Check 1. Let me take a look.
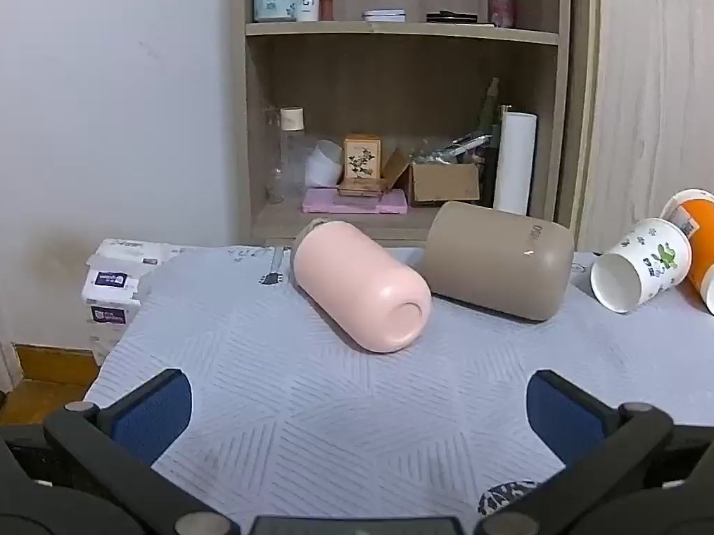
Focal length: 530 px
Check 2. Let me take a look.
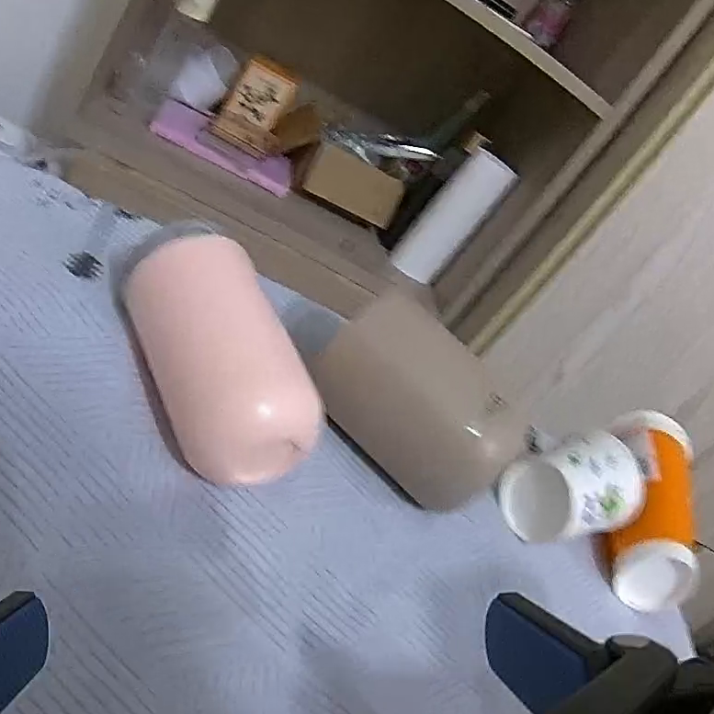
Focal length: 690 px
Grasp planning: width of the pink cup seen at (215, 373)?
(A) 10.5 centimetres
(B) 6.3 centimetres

(B)

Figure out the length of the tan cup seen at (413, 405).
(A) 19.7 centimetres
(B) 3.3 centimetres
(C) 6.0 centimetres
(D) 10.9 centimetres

(D)

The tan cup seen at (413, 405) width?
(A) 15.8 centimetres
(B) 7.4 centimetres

(B)

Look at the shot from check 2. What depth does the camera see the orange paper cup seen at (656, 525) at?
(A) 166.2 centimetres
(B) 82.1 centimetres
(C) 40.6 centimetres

(C)

